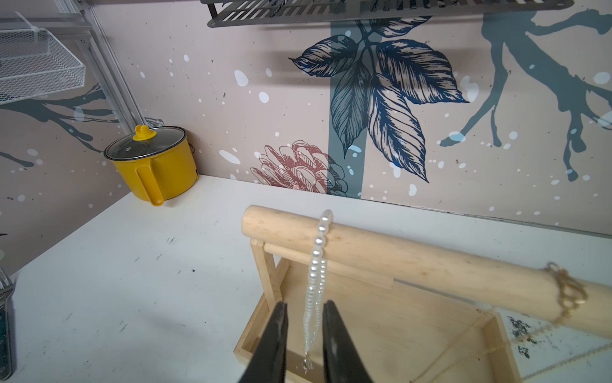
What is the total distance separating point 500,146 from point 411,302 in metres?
0.324

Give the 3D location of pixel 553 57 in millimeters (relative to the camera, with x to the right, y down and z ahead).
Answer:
(376, -185, 323)

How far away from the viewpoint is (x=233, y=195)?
54.3 centimetres

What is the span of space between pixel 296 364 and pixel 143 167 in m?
0.442

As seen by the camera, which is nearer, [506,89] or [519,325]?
[519,325]

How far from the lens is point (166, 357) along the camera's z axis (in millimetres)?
284

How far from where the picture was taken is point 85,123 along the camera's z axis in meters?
0.517

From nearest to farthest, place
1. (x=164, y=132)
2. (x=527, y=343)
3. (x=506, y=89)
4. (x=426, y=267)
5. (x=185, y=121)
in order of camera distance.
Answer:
1. (x=426, y=267)
2. (x=527, y=343)
3. (x=506, y=89)
4. (x=164, y=132)
5. (x=185, y=121)

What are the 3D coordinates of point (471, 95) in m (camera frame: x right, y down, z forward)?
(0.295, -0.154, 0.377)

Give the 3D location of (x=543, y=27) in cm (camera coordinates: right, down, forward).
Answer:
(34.6, -21.8, 31.0)

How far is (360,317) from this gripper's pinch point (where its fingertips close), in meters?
0.259

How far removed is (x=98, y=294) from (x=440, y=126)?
2.193 ft

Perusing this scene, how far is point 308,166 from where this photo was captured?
1.790 ft

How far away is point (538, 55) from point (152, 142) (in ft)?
2.391

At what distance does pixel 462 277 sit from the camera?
0.386 ft

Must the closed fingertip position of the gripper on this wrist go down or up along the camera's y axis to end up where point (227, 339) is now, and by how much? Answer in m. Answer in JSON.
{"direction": "down", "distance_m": 0.143}

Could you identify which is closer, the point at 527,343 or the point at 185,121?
the point at 527,343

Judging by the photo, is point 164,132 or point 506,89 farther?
point 164,132

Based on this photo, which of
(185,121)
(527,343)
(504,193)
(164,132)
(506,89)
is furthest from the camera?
(185,121)

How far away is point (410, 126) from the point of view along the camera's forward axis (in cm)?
43.2

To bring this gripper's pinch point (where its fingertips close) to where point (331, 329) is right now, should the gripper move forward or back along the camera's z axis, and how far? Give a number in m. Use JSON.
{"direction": "back", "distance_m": 0.020}

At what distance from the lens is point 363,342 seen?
28.5 centimetres

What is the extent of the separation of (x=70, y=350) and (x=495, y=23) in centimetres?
75.1

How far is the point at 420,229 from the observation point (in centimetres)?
43.2

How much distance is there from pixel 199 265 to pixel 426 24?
54.3 centimetres

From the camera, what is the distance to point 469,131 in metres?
0.407

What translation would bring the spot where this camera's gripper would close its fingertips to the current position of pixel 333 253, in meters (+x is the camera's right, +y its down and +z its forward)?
(0.017, -0.014, 0.037)
